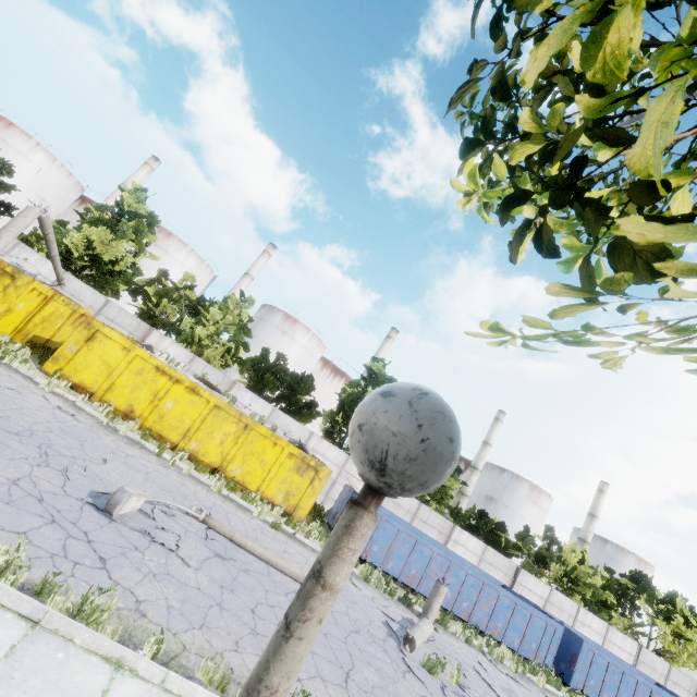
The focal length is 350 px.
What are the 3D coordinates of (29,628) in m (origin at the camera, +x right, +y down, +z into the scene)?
(-3.40, 2.99, 3.71)

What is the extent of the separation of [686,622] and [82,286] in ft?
174

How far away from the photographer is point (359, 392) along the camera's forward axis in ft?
83.9

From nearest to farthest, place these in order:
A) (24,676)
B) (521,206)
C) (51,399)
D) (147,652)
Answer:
(521,206)
(24,676)
(147,652)
(51,399)

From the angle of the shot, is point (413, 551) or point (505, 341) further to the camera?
point (413, 551)

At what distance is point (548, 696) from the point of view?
13156 mm

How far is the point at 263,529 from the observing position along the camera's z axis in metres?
11.5

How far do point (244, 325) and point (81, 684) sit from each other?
22257 millimetres

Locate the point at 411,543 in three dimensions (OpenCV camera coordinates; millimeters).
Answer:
(2840, 8865, 15805)

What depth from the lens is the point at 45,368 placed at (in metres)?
13.1

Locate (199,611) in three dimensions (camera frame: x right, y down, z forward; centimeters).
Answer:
(-242, 428, 567)

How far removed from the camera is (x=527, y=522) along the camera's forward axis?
189 ft

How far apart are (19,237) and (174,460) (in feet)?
97.4

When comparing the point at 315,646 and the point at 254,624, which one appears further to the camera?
the point at 315,646

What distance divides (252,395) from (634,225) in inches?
879

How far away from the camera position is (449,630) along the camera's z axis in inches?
538

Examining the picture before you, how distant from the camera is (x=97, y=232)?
20812 mm

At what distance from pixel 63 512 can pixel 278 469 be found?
9.17 meters

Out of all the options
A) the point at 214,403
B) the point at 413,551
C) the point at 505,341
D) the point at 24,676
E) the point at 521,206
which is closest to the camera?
the point at 505,341

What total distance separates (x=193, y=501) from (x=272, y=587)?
339cm

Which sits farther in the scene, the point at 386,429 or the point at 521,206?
the point at 521,206

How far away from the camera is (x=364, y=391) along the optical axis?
26.6 meters

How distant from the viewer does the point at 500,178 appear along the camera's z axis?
1838 millimetres
